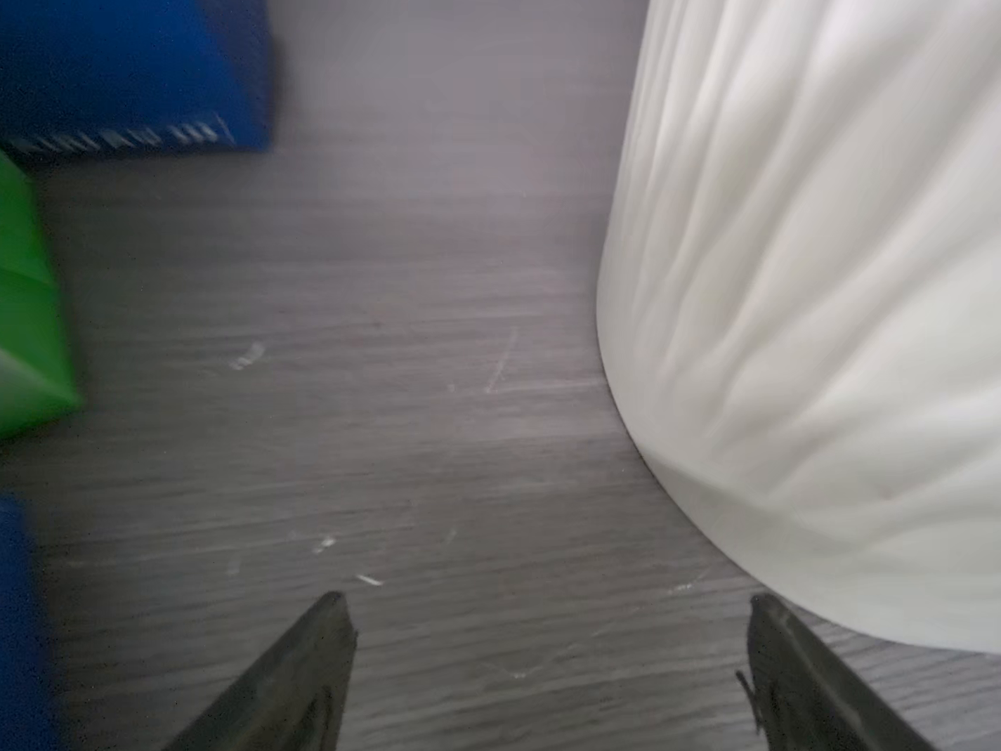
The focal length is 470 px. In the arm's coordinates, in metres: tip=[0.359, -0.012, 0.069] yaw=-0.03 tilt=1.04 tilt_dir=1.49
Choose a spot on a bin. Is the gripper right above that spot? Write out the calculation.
Bin: pixel (935, 284)
Where the gripper would land: (549, 633)
Error right in the picture ≈ 0.049 m
Error up in the picture ≈ 0.035 m
Picture right, in the arm's axes = (cos(yaw), sin(yaw)) = (cos(-0.03), sin(-0.03)) = (1.000, -0.030)
Picture up, in the arm's axes = (-sin(yaw), cos(yaw)) = (0.030, 1.000)
Move = error right * picture right + error up * picture up = 0.049 * (1.000, -0.030) + 0.035 * (0.030, 1.000) = (0.050, 0.034) m
New position = tip + move = (0.359, -0.012) + (0.050, 0.034) = (0.409, 0.022) m
Distance to move = sqrt(0.050^2 + 0.034^2) = 0.060 m
Lined up (within 0.02 m)? 0.060 >= 0.02, so no
